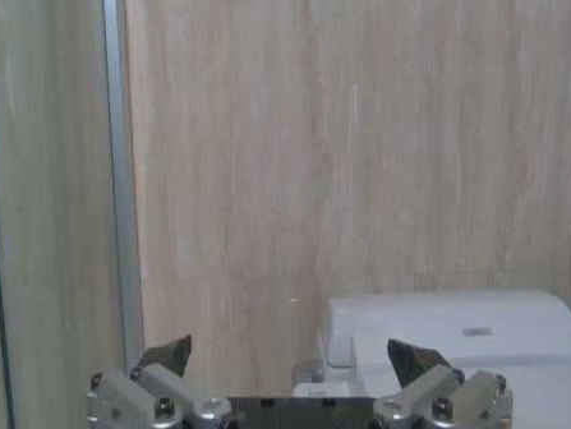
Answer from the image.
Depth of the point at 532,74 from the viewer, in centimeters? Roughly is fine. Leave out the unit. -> 84
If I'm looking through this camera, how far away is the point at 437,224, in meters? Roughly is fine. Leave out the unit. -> 0.87
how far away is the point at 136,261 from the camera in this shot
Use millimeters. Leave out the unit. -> 837
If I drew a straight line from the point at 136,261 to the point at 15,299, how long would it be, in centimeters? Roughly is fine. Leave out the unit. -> 33
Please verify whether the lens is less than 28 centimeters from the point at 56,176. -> no
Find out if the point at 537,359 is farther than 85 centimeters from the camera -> no
